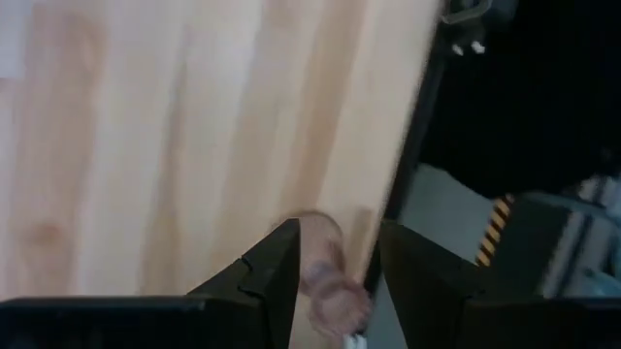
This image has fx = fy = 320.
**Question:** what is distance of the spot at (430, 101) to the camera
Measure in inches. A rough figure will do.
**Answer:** ~11 in.

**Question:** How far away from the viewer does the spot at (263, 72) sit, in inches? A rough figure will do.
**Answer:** ~9 in.

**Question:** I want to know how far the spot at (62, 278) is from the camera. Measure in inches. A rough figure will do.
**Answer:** ~9 in.

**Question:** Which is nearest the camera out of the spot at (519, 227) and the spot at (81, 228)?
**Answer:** The spot at (81, 228).

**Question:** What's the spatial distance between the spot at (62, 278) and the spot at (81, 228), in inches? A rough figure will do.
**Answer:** ~2 in.

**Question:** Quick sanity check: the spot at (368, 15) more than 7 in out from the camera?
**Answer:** Yes.

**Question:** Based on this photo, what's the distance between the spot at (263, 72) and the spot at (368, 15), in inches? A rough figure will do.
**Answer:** ~4 in.

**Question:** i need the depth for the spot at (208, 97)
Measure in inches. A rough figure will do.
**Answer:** ~9 in.

